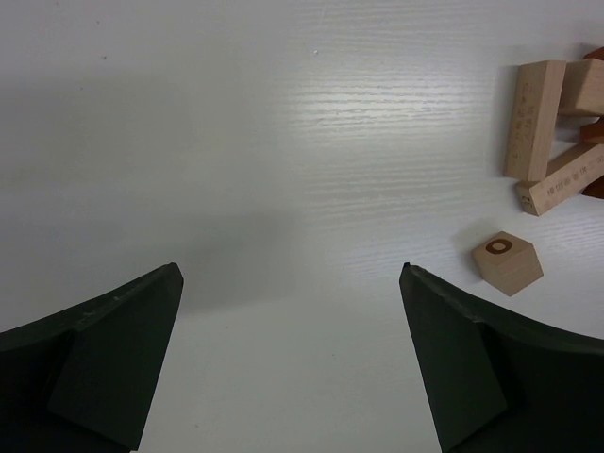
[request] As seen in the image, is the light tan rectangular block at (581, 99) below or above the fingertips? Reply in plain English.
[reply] In the image, the light tan rectangular block at (581, 99) is above the fingertips.
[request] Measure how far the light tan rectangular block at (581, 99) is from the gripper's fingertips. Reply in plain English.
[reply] Right now, the light tan rectangular block at (581, 99) is 0.220 m from the gripper tips.
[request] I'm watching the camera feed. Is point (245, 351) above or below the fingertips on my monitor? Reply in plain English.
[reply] Point (245, 351) appears below the fingertips in the photo.
